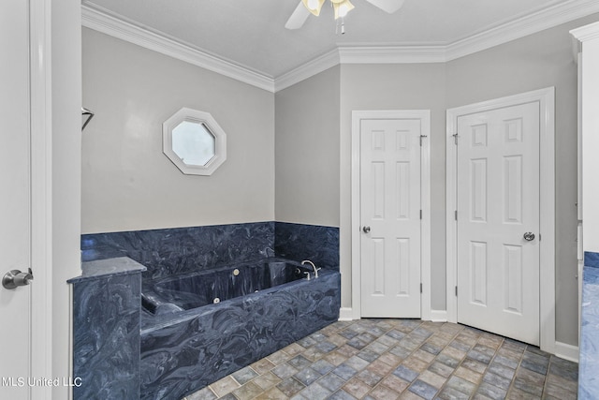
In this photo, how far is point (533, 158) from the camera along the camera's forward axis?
2295 millimetres

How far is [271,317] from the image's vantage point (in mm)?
2244

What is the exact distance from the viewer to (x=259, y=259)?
11.3ft

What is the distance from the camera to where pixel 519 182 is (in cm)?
237

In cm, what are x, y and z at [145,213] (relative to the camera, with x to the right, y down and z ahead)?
(-145, 12, 262)

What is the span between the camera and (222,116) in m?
3.18

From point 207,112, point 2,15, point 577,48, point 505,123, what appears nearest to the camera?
point 2,15

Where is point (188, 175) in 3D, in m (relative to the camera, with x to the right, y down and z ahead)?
(-1.17, -0.26, 2.91)

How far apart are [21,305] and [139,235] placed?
1.50 meters

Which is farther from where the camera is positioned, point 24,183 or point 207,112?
point 207,112

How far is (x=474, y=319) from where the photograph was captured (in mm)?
2627

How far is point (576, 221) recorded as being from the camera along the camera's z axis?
211 centimetres

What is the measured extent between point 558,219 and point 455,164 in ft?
2.94

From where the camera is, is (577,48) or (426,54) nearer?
(577,48)

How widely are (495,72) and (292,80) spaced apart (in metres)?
2.11

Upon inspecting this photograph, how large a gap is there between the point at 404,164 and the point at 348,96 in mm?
920

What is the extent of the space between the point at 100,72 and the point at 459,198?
3.44 metres

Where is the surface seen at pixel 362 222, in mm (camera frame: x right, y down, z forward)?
(661, 235, 2900)

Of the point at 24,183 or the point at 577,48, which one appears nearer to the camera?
the point at 24,183

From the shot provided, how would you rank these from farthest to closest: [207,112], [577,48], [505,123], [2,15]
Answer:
[207,112] > [505,123] > [577,48] > [2,15]

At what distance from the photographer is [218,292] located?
285cm

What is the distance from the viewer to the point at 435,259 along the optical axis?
283cm

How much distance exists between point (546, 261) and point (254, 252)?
9.27ft
